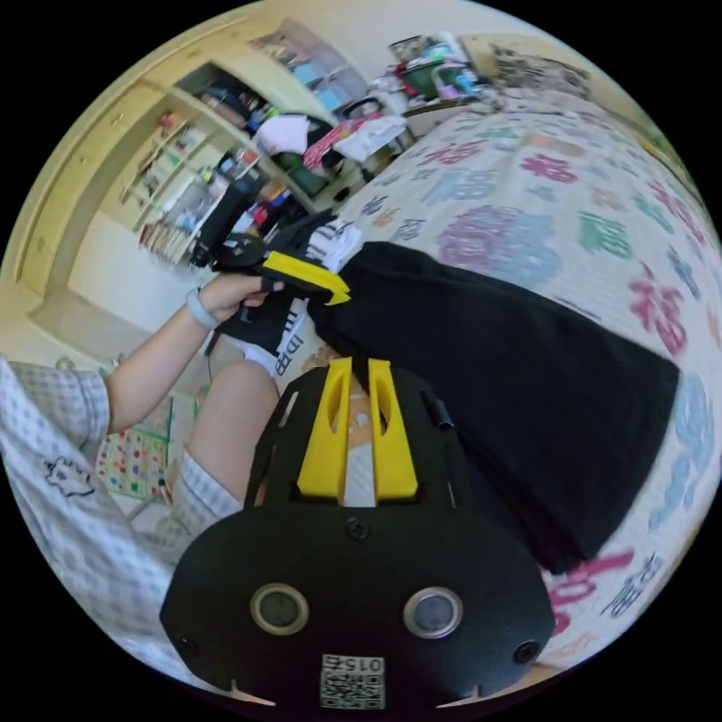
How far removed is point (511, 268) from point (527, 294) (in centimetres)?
4.9

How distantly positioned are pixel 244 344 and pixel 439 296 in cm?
37.0

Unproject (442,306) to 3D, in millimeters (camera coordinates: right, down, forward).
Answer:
(81, -62, 201)

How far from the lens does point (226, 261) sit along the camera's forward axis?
198 millimetres

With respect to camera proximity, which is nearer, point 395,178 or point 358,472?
point 358,472

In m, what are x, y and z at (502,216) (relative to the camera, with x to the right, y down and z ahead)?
(0.198, -0.215, 0.216)

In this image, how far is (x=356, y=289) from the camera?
0.892 feet

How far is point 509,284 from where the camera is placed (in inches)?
7.03

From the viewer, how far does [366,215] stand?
40.8 centimetres

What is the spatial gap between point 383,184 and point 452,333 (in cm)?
51.3

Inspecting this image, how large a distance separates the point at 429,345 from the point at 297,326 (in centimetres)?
25.2

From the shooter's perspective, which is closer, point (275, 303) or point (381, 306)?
point (381, 306)

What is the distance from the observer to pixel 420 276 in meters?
0.221

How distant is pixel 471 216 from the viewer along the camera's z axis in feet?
0.802

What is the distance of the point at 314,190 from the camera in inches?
60.01

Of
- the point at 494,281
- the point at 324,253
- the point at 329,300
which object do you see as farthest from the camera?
the point at 324,253

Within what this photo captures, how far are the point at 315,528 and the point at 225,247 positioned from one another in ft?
0.940

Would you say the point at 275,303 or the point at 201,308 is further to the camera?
the point at 275,303

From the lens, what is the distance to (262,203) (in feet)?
4.775

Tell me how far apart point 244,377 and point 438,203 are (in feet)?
1.517

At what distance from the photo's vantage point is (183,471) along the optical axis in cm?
21.8

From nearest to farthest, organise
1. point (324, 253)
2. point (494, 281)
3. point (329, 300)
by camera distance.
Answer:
1. point (494, 281)
2. point (329, 300)
3. point (324, 253)

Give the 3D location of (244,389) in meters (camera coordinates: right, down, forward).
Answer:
(-0.200, 0.036, 0.327)
